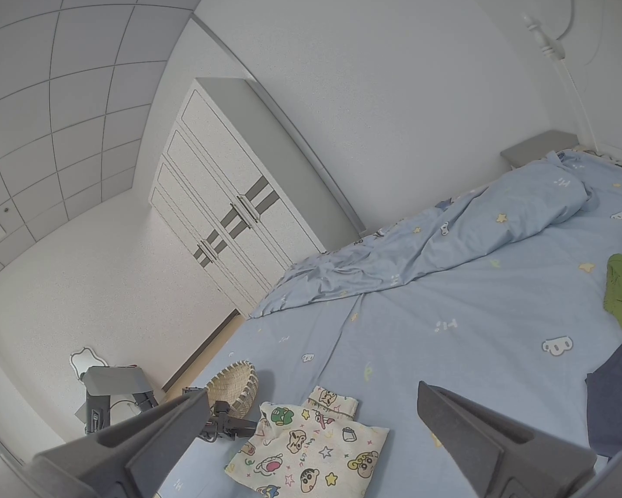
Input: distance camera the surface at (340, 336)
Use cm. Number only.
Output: 64
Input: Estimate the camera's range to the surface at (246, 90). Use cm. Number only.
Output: 158
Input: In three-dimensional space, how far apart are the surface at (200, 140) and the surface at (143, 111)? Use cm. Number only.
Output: 165
